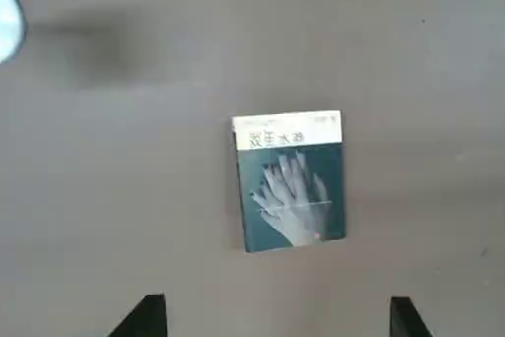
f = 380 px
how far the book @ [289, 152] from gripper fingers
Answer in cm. I'd put it at 44.2 cm.
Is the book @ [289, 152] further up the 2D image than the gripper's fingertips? Yes.
